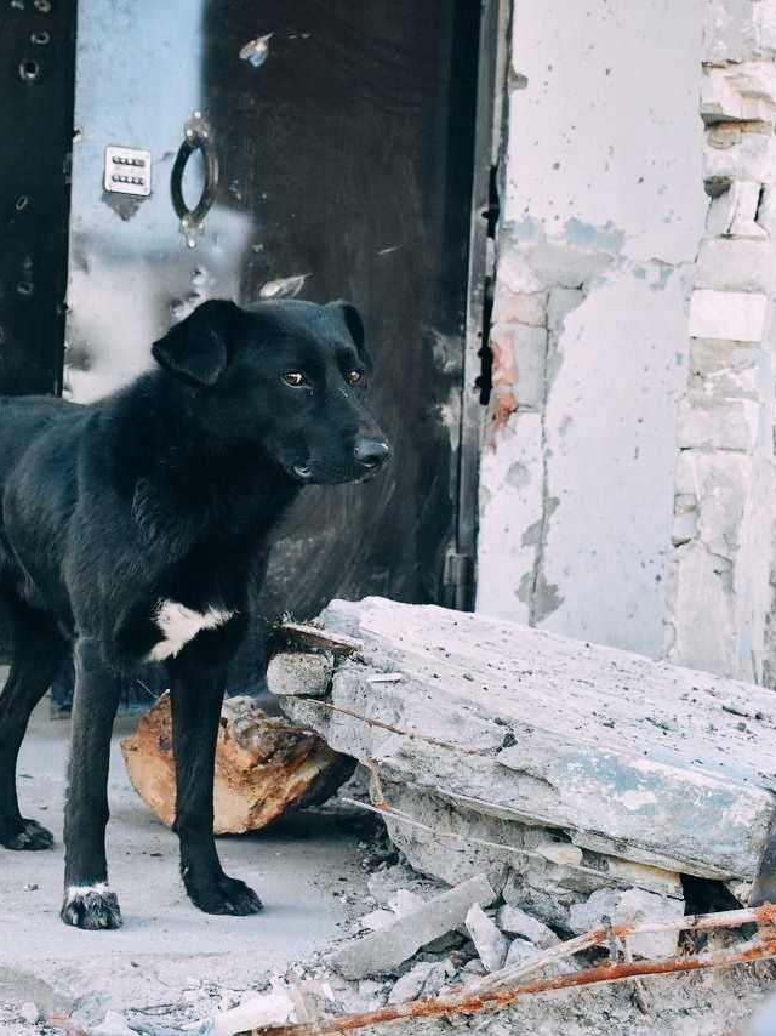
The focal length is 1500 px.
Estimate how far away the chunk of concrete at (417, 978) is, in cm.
248.2
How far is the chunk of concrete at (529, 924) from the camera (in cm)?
258.6
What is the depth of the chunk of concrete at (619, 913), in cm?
247.3
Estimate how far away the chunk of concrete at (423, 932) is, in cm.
254.5
